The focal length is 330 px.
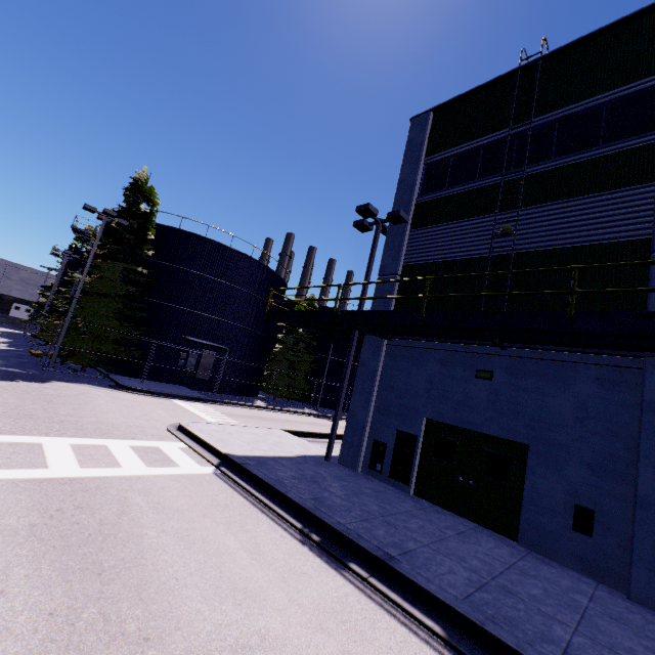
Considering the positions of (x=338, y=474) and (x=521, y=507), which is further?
(x=338, y=474)

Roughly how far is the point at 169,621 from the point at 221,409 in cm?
1712

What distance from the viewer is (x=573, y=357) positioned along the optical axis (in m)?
8.32

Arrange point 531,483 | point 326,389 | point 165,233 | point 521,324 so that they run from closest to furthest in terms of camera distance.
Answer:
point 521,324, point 531,483, point 165,233, point 326,389

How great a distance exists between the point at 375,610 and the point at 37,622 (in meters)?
4.08

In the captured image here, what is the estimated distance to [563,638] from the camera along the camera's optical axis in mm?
4715

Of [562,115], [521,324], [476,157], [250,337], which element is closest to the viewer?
[521,324]

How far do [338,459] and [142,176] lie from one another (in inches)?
924

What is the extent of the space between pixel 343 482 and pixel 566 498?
560 centimetres

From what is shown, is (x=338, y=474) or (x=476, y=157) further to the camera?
(x=476, y=157)

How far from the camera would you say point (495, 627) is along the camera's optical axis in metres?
4.54

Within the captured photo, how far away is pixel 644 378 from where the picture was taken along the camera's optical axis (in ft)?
23.6

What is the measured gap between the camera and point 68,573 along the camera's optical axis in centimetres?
410

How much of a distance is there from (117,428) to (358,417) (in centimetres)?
825

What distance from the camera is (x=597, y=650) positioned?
15.1ft

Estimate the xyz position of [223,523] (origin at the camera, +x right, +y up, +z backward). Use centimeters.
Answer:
(-199, -375, -627)

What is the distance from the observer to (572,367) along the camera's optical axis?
8.27 meters

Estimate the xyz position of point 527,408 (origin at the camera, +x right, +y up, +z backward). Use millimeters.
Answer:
(5312, -2160, -8695)

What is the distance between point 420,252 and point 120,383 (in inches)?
715

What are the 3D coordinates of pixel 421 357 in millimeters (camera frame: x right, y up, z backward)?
(3217, -1037, -11250)

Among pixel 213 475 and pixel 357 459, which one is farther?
pixel 357 459

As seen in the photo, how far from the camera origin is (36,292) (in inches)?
2373

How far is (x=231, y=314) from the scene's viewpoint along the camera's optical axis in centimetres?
2823
